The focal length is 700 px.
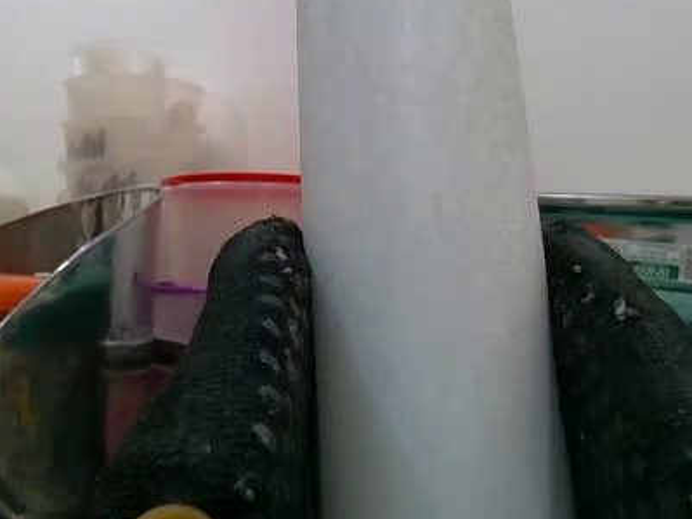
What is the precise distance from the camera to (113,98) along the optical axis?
88.0cm

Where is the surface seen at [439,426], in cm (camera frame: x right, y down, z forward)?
(1.0, 1.7, 7.4)

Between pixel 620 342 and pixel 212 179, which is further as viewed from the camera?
pixel 212 179

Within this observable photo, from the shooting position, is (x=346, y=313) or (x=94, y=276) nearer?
(x=346, y=313)

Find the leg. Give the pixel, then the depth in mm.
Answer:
(418, 235), 79 mm

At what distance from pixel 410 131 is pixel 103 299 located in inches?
17.88

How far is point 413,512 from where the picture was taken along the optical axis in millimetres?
74

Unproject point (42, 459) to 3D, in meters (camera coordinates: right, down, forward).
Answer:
(-0.192, 0.125, 0.457)

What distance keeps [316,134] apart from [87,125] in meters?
0.882

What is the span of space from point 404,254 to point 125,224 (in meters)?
0.465

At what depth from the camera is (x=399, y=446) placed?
0.246ft

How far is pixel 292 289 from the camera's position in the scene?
0.079 meters

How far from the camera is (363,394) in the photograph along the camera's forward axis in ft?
0.254

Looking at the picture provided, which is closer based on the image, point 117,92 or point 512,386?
point 512,386

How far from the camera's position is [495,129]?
0.083 meters

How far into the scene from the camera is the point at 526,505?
0.244 feet

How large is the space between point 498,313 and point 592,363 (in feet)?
0.037

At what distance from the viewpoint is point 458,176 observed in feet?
0.263
